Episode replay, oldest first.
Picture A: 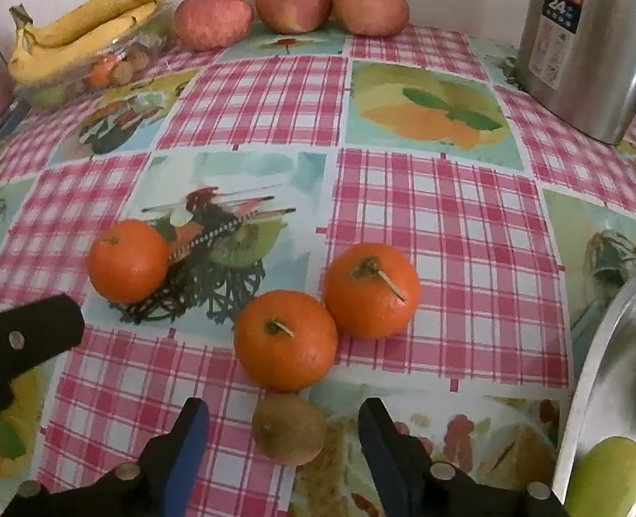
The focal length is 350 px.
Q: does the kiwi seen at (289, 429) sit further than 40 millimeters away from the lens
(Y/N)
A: Y
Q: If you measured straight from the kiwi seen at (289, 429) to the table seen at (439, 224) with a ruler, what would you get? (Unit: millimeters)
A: 119 millimeters
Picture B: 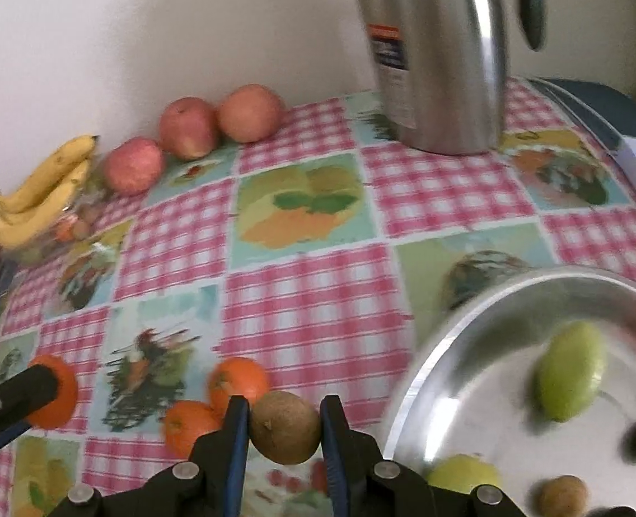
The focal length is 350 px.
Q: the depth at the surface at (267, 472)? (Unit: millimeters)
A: 162 millimeters
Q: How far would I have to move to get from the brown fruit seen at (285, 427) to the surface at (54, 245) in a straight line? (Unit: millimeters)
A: 452 millimeters
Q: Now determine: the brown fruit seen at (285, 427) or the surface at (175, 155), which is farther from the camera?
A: The surface at (175, 155)
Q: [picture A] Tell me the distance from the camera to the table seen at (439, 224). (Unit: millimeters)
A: 164 millimeters
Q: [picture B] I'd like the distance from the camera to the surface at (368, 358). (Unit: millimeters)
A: 192 millimeters
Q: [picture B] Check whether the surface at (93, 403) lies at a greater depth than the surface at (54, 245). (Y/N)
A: N
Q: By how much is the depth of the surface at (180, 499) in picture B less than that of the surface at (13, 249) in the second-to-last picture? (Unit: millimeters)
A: 123 millimeters
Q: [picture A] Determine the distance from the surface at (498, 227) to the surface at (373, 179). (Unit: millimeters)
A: 71 millimeters
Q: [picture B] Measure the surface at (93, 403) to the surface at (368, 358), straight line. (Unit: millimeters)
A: 219 millimeters
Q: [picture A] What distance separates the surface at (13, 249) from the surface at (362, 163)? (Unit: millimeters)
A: 250 millimeters
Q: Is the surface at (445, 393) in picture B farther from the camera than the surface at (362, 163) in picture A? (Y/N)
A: N
